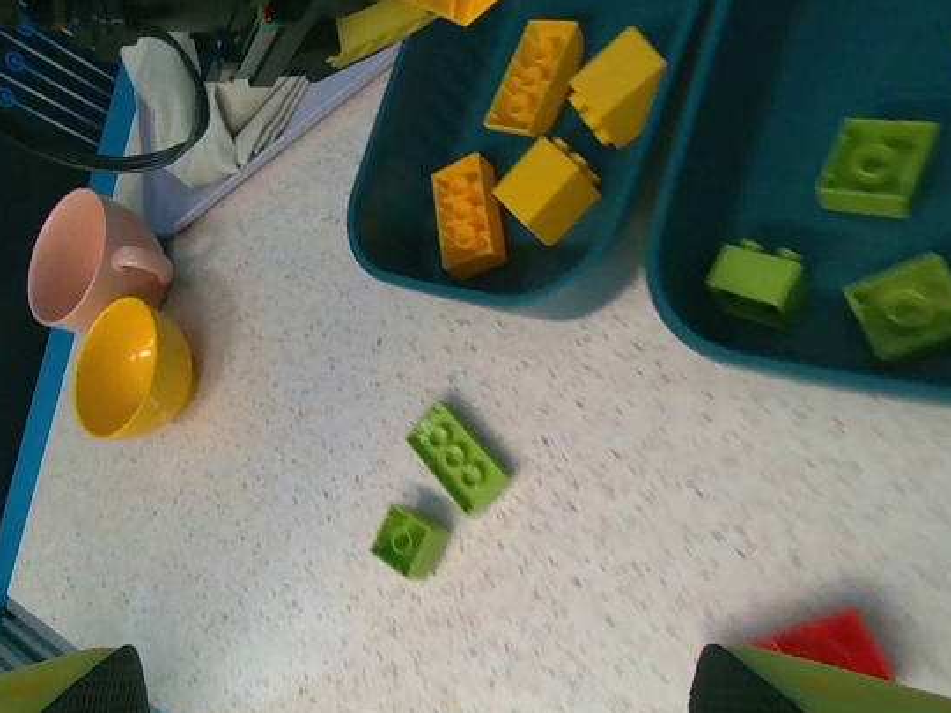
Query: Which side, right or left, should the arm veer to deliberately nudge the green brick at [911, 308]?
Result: right
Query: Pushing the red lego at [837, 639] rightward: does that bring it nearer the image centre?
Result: no
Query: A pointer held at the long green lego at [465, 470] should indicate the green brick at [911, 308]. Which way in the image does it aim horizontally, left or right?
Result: right
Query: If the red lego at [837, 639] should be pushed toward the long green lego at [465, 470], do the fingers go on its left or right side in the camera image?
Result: right
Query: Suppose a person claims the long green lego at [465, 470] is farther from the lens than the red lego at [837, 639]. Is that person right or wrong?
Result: right
